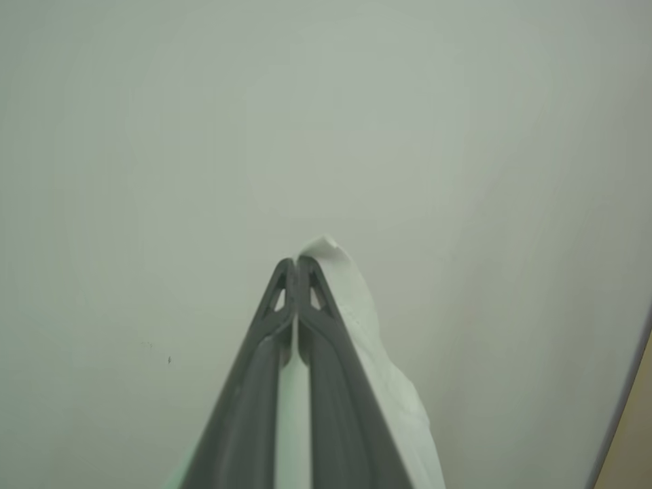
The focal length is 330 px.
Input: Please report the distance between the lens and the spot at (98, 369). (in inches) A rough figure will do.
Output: 14 in.
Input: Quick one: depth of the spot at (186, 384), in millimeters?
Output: 421 mm.
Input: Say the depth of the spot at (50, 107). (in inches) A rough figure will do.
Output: 13 in.
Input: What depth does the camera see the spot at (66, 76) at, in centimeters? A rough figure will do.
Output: 35 cm.
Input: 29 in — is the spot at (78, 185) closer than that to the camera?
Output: Yes.
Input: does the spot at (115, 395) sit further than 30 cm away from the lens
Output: Yes.
